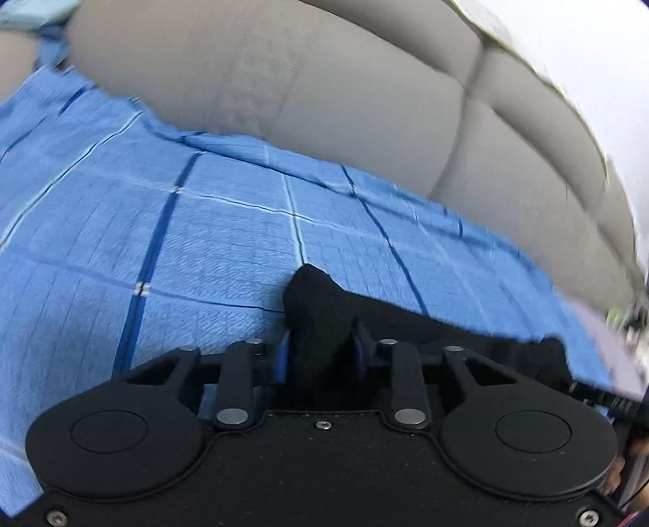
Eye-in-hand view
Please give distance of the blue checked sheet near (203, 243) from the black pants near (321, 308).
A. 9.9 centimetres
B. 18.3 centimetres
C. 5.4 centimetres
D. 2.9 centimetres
A

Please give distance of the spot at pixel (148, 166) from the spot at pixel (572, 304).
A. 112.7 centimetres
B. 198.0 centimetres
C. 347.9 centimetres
A

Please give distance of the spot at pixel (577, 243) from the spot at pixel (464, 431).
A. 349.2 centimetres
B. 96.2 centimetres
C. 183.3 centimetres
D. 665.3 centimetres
B

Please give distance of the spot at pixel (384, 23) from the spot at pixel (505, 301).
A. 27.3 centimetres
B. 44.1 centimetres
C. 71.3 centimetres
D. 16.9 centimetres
B

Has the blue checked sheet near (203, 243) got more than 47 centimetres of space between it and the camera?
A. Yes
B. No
B

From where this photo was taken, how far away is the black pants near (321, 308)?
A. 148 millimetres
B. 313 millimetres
A

